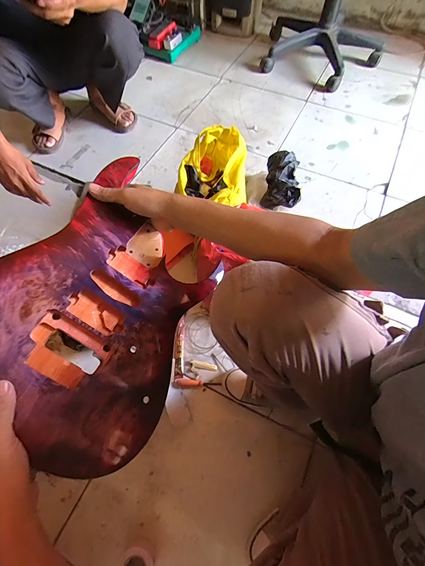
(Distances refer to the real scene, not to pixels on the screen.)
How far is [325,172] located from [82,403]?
1009 millimetres

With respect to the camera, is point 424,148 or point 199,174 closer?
point 199,174

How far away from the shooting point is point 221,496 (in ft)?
1.969

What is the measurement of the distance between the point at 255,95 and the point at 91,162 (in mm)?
715

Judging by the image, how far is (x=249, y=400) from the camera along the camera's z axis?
650 millimetres

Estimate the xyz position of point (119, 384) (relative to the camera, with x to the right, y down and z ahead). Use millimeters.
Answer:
(-124, 135, 387)

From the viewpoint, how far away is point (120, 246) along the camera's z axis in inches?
18.12

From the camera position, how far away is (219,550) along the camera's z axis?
561 mm

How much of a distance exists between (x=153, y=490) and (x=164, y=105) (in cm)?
128.8

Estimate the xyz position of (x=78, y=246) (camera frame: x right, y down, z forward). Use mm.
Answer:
(-193, -52, 419)

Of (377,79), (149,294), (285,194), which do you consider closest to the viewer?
(149,294)

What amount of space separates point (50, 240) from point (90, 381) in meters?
0.200

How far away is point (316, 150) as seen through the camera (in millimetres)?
1053

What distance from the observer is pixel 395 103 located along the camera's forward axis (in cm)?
114.2

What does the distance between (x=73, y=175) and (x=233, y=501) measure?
1.057 m

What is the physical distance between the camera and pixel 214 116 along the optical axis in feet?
3.752

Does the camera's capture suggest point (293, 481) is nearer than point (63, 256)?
No

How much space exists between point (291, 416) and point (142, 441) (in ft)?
1.271

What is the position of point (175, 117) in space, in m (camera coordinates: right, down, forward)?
(-0.144, -0.650, 1.144)

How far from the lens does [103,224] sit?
0.449 m

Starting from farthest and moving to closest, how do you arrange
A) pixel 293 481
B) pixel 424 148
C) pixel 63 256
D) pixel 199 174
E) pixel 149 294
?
pixel 424 148 → pixel 199 174 → pixel 293 481 → pixel 149 294 → pixel 63 256

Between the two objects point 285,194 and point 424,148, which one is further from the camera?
point 424,148

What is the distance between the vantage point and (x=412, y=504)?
23.8cm
